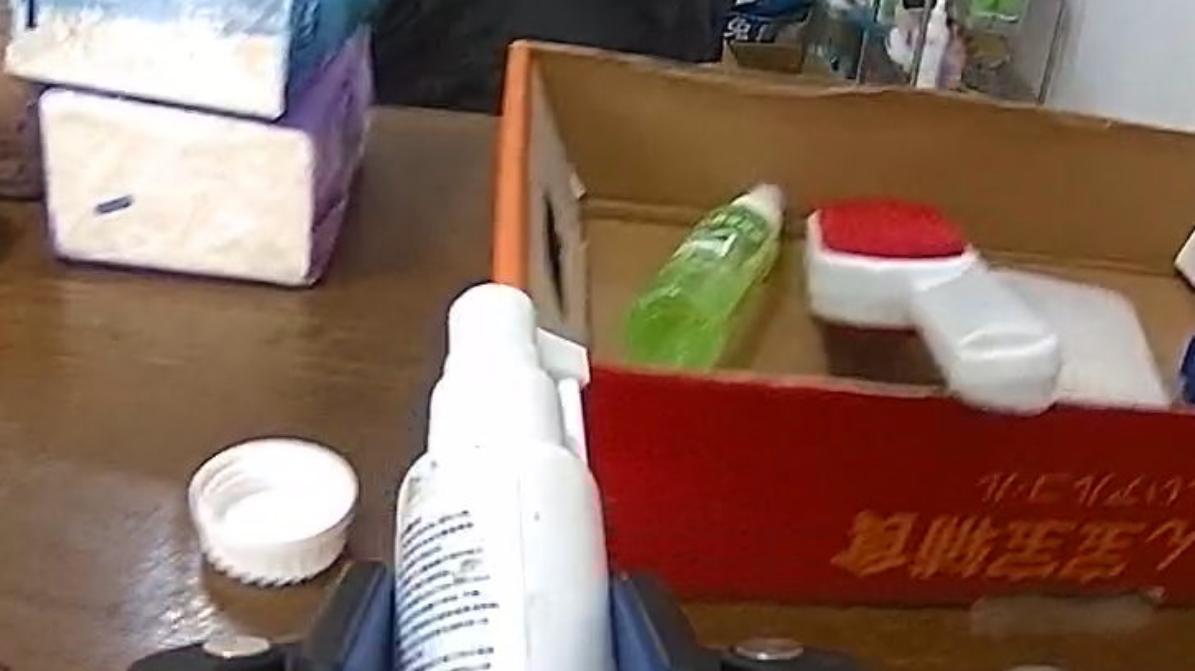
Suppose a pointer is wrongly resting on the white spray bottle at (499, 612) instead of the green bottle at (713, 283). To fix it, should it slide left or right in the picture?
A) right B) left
A) right

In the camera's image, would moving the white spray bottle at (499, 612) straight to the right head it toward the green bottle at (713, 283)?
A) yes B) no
A) yes

